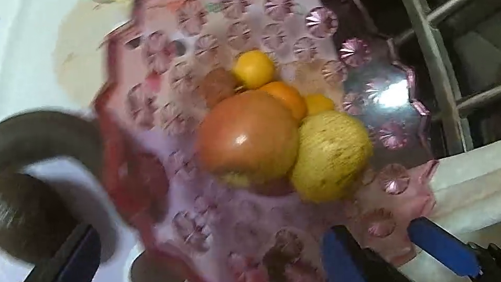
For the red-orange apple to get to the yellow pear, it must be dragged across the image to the right.
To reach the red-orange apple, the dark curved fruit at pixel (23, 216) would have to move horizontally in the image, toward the right.
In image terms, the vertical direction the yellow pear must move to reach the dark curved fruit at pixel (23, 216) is down.
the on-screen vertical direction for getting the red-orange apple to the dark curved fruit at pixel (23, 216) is down
